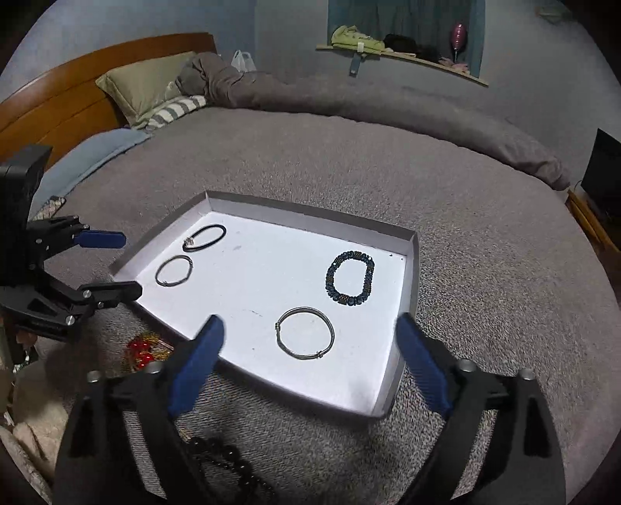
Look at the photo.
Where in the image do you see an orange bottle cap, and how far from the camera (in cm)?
I can't spot any orange bottle cap.
Let me know the depth of the pillow at 144,83.
The camera is 72.3 cm from the pillow at 144,83.
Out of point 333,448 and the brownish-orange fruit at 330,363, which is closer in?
This photo doesn't show any brownish-orange fruit.
